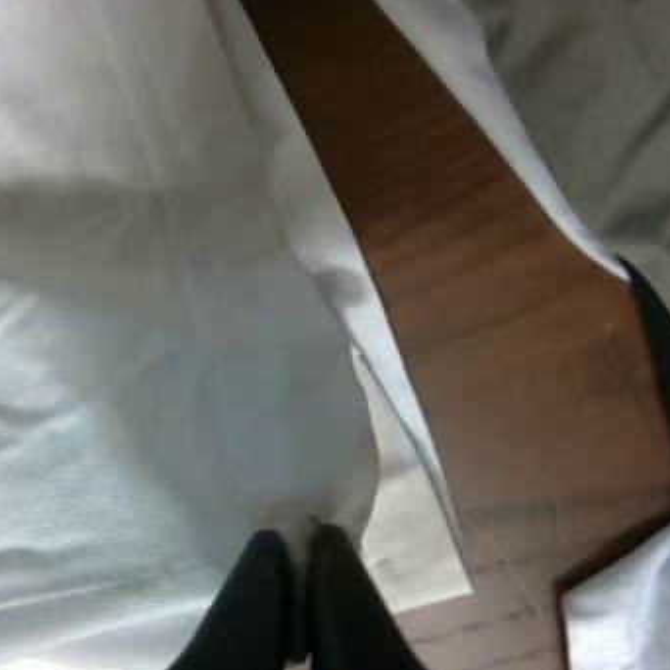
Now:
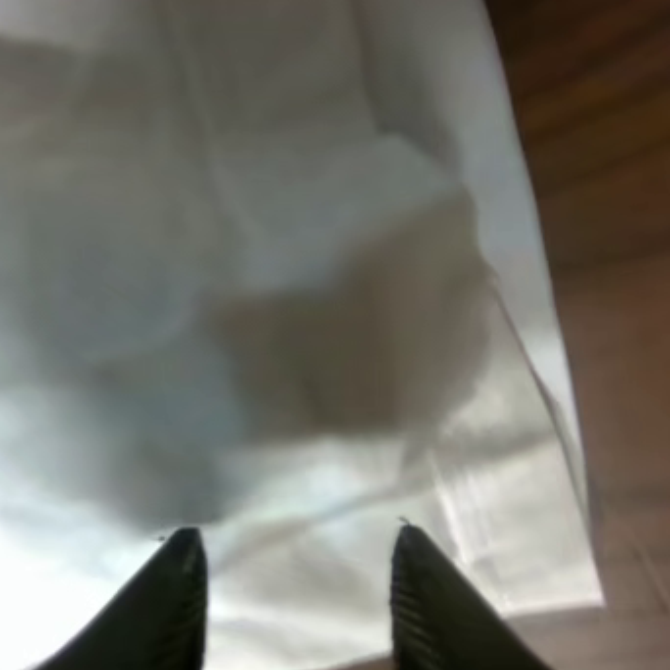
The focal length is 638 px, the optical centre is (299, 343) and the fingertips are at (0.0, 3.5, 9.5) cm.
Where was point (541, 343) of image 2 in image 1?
[403, 400]
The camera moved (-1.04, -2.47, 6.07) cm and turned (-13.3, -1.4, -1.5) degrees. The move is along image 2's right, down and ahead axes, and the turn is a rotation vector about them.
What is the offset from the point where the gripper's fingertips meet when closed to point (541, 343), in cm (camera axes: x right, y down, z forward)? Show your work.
In image 1: (403, 400)
Lens distortion: small
Corrected for the turn = (403, 400) rotated by (13.3, 1.4, 1.5) degrees = (420, 254)
Parallax in x = 420 - 541 = -121 px
Pixels from centre = 420 - 299 = 121 px
Depth = (focal length * move right - pixels from centre * move ahead) / parallax = (638 * (-1.04) - 121 * 6.07) / (-121) = (-663.52 - 734.47) / (-121) = -1397.99 / (-121) = 11.6 cm
Right of the camera = (x - centre x) * depth / focal length = (541 - 299) * 11.6 / 638 = 4.4 cm
Down from the camera = (y - centre y) * depth / focal length = (343 - 343) * 11.6 / 638 = 0.0 cm
From the fingertips = (right, down, depth) - fingertips = (4.4, 0.0, 11.6) - (0.0, 3.5, 9.5) = (4.4, -3.5, 2.1) cm
Between the fingers? no
